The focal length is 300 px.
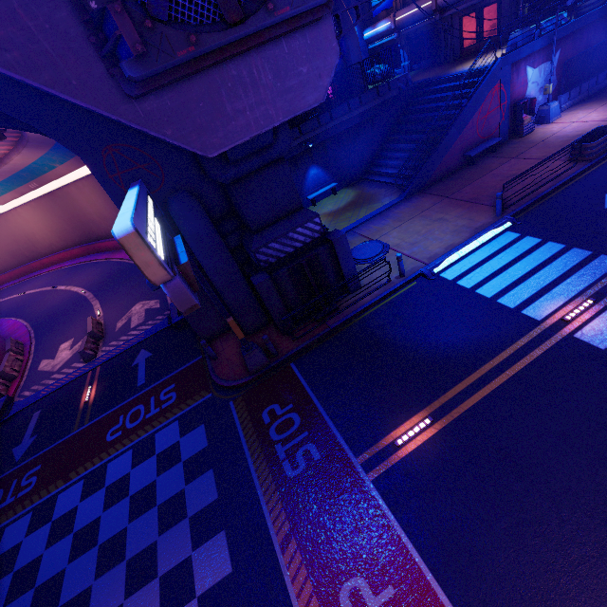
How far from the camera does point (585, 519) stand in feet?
18.7

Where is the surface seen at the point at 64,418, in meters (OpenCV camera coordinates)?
(-10.87, 5.25, 13.83)

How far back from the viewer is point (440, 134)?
1878cm

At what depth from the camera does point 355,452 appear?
811 centimetres

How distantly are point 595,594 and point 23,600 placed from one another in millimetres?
13195

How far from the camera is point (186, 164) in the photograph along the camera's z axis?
36.5 ft

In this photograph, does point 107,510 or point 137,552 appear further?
point 107,510

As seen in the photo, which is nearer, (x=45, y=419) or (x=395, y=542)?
(x=395, y=542)

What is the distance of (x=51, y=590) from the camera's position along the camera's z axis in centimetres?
815

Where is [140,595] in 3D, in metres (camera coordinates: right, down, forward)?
(-3.92, 7.03, 7.32)

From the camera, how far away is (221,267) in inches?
458

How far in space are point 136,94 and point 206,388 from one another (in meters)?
9.80

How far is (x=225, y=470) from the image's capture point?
904 cm

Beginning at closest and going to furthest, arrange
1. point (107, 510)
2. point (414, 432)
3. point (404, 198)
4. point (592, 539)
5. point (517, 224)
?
point (592, 539) → point (414, 432) → point (107, 510) → point (517, 224) → point (404, 198)

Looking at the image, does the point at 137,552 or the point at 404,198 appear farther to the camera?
the point at 404,198

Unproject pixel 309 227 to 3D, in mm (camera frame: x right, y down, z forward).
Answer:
(237, -2932, 11656)

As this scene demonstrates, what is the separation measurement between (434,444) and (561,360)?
4122 millimetres

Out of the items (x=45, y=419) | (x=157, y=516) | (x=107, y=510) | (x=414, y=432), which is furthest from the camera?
(x=45, y=419)

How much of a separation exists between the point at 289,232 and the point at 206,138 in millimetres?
5081

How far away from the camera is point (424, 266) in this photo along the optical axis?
12789 mm

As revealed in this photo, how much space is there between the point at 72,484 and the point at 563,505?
1430 centimetres

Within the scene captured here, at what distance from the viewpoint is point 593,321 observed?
28.2 feet

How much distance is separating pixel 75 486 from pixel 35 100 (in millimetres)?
12449
